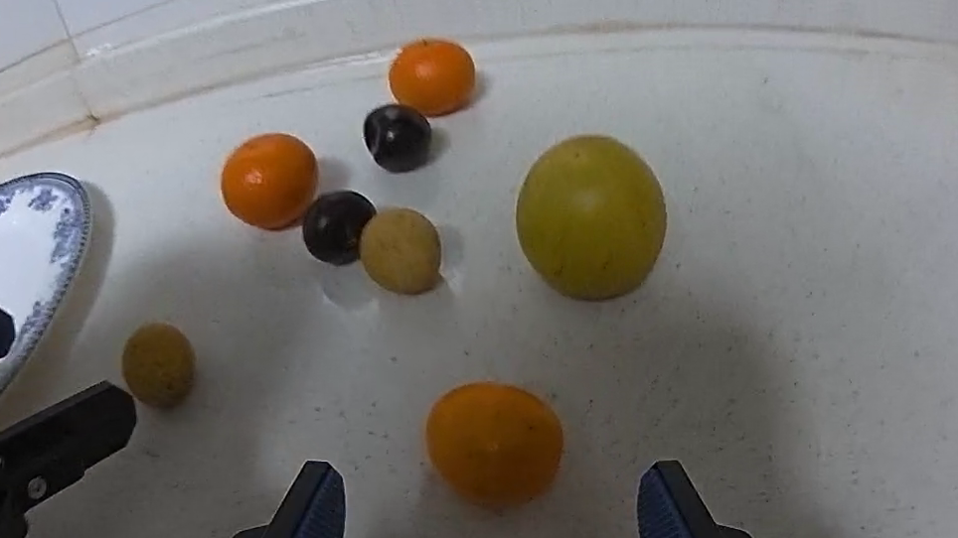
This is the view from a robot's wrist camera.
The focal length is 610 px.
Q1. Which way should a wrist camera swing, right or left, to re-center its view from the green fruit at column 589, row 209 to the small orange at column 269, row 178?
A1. left

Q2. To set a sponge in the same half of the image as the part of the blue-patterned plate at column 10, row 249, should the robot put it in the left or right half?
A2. left

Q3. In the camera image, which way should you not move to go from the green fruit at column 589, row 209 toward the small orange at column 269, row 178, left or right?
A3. right

